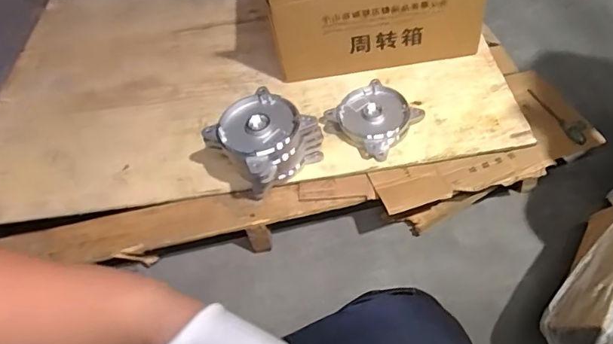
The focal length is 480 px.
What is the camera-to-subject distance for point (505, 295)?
79.5 centimetres

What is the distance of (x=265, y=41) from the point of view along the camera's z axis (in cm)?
110.0

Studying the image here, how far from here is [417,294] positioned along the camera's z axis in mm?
484

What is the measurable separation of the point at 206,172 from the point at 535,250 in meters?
0.61

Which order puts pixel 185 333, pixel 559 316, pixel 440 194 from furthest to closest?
pixel 440 194 > pixel 559 316 > pixel 185 333

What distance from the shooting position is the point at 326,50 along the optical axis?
0.96 metres

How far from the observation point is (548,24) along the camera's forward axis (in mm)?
1199

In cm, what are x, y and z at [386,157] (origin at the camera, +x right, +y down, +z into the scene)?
(14.6, -2.7, 85.9)

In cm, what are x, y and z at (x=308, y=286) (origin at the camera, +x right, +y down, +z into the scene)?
(0.8, 20.0, 89.0)

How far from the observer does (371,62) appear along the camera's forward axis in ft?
3.24

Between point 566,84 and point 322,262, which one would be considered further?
point 566,84

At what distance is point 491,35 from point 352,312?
788 millimetres

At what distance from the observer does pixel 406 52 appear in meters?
0.97

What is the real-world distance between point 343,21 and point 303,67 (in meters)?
0.14

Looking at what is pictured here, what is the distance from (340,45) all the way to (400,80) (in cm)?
15.4

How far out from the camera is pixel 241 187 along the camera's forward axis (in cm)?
88.2

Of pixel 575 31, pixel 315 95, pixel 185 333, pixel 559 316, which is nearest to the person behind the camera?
pixel 185 333

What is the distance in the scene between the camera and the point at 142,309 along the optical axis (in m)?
0.34

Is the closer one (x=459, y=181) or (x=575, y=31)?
(x=459, y=181)

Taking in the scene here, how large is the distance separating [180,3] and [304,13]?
1.511 feet

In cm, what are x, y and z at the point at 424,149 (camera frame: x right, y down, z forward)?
(21.7, -4.2, 86.1)

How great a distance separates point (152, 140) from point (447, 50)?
0.62m
